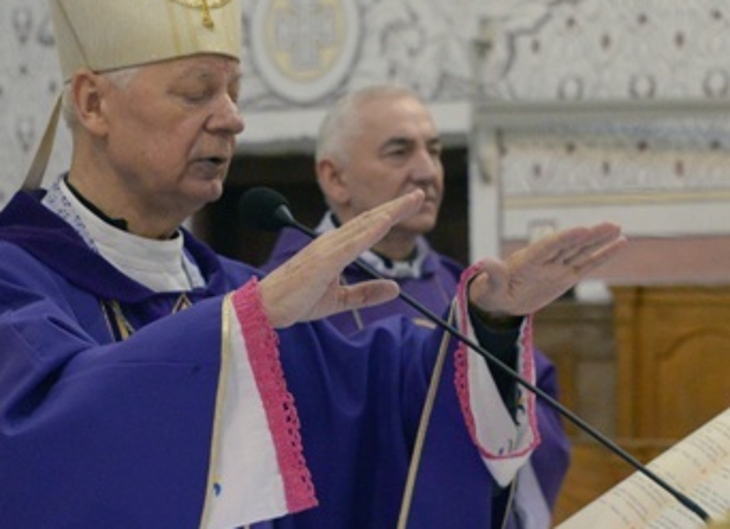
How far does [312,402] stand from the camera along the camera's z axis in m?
2.63

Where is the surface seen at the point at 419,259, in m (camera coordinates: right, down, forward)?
(0.14, -0.01, 4.65)

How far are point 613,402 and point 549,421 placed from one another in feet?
10.3

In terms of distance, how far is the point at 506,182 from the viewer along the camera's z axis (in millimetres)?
7334

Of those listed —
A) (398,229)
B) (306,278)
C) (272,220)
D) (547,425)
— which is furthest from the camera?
(398,229)

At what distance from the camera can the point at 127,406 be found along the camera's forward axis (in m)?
2.13

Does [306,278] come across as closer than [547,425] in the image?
Yes

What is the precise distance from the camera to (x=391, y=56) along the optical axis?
757cm

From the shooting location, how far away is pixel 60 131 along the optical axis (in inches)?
327

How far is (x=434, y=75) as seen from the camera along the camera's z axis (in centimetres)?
746

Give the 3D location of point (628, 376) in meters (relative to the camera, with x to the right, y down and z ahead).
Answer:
(0.98, 0.42, 6.72)

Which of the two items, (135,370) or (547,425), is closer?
(135,370)

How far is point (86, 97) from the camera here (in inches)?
112

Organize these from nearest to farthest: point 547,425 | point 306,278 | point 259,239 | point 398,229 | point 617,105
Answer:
point 306,278, point 547,425, point 398,229, point 617,105, point 259,239

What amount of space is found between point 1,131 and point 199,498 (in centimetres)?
672

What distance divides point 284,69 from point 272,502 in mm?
5830

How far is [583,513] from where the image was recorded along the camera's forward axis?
2283 millimetres

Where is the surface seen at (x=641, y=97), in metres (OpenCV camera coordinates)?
(1.08, -0.65, 7.06)

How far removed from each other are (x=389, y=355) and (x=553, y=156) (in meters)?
4.68

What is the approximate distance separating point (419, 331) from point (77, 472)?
746 millimetres

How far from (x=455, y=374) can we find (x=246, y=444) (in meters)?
0.45

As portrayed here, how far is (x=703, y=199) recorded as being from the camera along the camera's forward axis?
6946 mm

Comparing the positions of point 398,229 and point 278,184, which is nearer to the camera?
point 398,229
